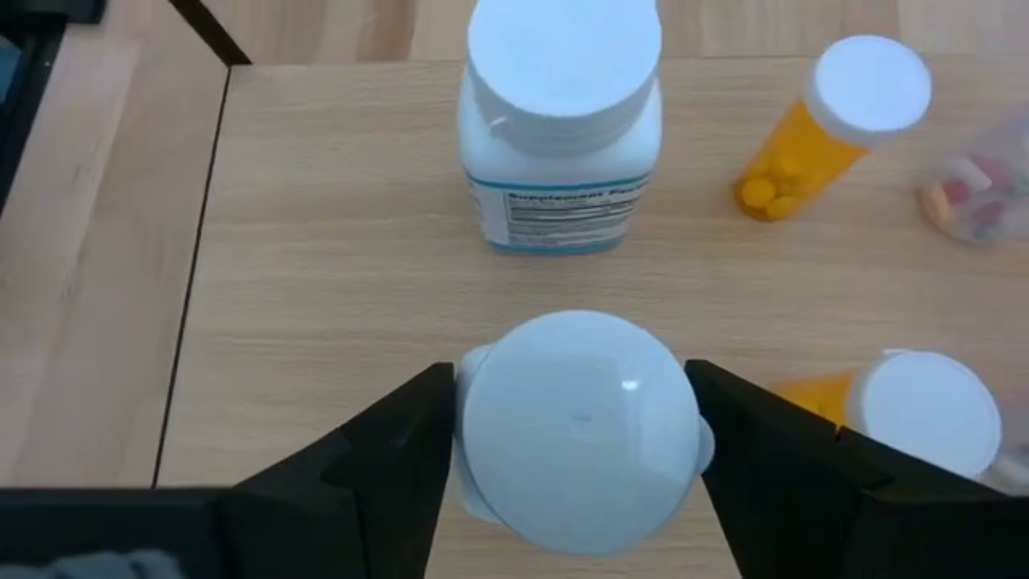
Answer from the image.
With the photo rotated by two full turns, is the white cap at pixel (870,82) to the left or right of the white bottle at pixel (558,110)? right
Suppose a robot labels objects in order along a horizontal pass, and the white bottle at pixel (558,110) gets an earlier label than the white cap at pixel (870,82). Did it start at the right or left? left
